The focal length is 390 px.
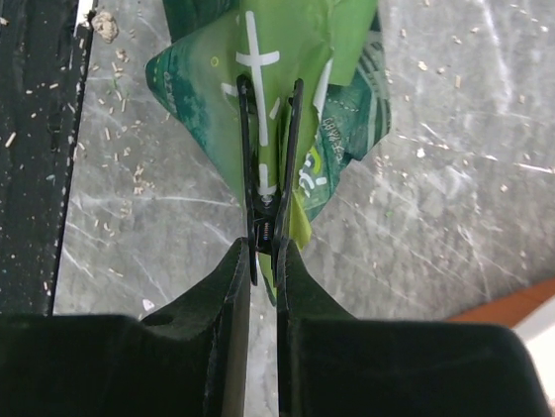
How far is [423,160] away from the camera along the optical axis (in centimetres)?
29.8

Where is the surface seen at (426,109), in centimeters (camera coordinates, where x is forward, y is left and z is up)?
(29.1, -11.3, 7.5)

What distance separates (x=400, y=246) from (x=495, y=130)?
115mm

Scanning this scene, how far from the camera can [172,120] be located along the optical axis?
285 mm

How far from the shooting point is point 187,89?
0.16 metres

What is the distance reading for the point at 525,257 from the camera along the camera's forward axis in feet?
1.03

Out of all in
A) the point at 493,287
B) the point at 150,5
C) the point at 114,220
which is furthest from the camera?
the point at 493,287

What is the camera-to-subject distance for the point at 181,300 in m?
0.09

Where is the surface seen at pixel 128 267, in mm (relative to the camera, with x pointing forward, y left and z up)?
(304, 117, -46)

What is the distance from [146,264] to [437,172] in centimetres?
23.7

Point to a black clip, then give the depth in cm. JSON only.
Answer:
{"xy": [265, 233], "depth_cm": 14.2}

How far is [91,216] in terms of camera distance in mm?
296

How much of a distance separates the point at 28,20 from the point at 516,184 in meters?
0.38

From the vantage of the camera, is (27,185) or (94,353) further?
(27,185)

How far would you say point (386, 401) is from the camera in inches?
1.18

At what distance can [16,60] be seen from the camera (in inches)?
10.69

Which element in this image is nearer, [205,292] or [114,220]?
[205,292]

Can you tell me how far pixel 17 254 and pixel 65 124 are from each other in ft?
0.35
